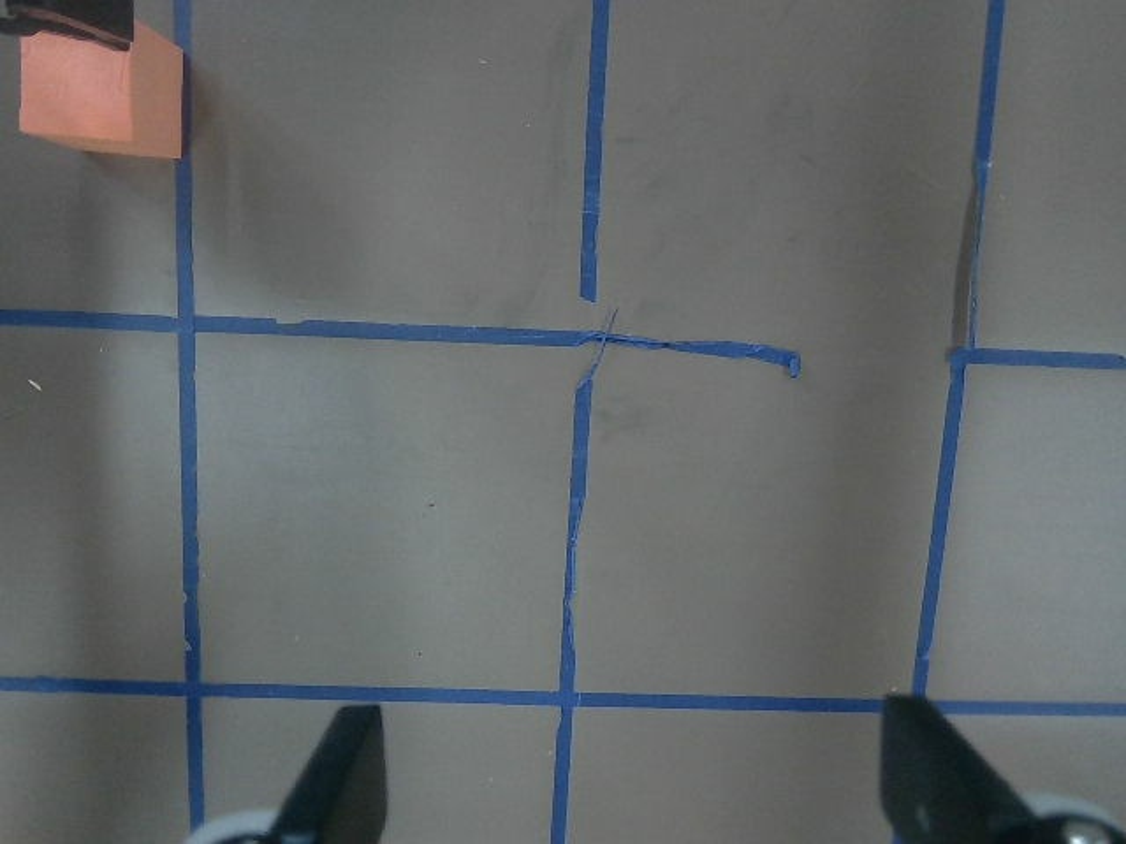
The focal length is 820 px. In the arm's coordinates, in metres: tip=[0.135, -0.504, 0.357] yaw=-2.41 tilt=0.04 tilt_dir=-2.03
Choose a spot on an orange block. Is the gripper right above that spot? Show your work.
Orange block: at (95, 97)
Where the gripper would land: (567, 466)
Error right in the image ≈ -0.243 m
Error up in the image ≈ 0.211 m
Image right, in the arm's axes = (cos(yaw), sin(yaw)) = (cos(-2.41), sin(-2.41)) = (-0.744, -0.668)
Image up, in the arm's axes = (-sin(yaw), cos(yaw)) = (0.668, -0.744)
Move = error right × image right + error up × image up = -0.243 × (-0.744, -0.668) + 0.211 × (0.668, -0.744) = (0.322, 0.005) m
Goal = tip + move = (0.135, -0.504) + (0.322, 0.005) = (0.457, -0.499) m
Length of the move = √(0.322² + 0.005²) = 0.322 m
Lined up (within 0.02 m)? 0.322 ≥ 0.02, so no
